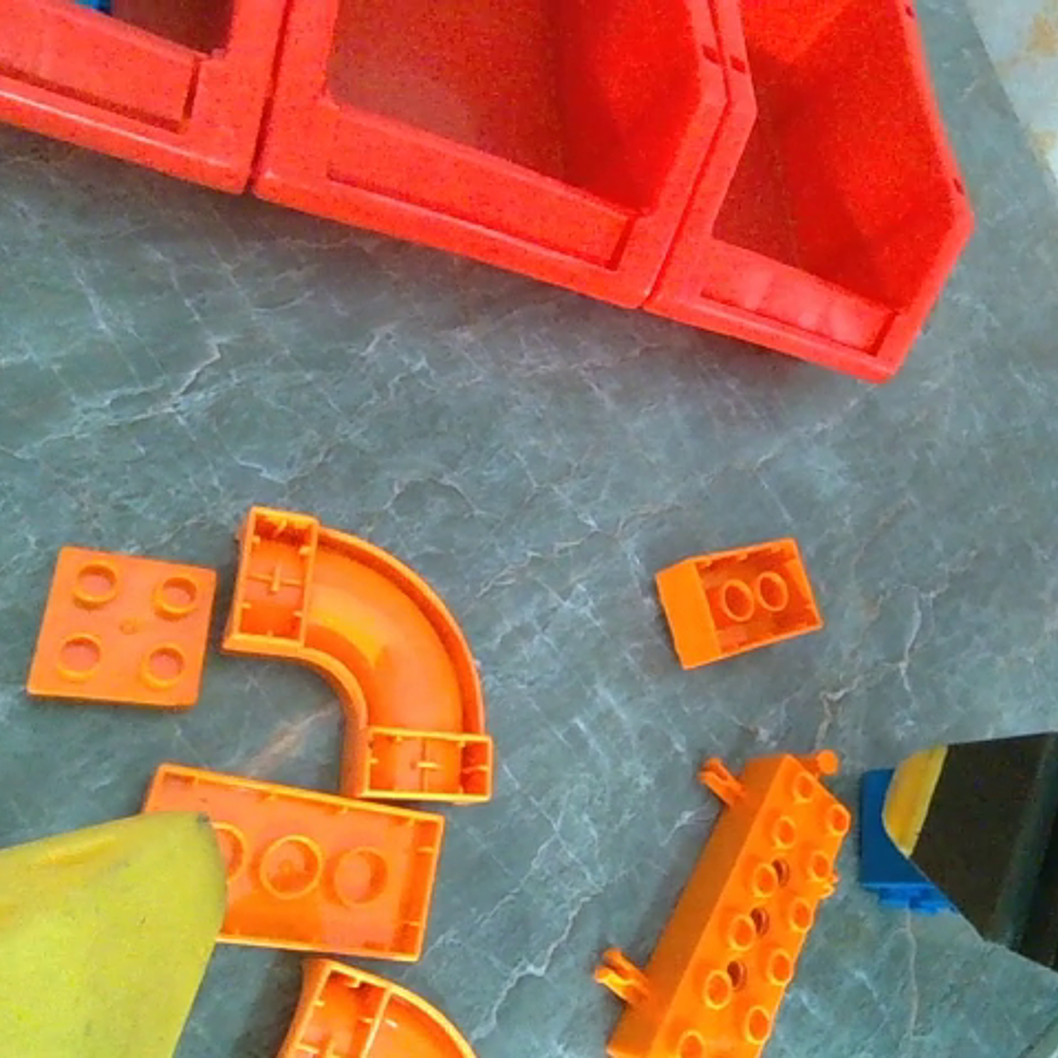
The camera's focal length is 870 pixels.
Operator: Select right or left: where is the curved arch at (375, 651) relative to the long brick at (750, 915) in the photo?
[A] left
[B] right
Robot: [A]
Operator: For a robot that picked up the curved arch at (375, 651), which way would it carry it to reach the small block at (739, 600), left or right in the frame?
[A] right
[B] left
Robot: [A]
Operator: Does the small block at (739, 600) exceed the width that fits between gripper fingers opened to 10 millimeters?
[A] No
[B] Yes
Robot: [B]
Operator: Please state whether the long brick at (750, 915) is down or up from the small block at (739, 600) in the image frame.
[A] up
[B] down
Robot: [B]
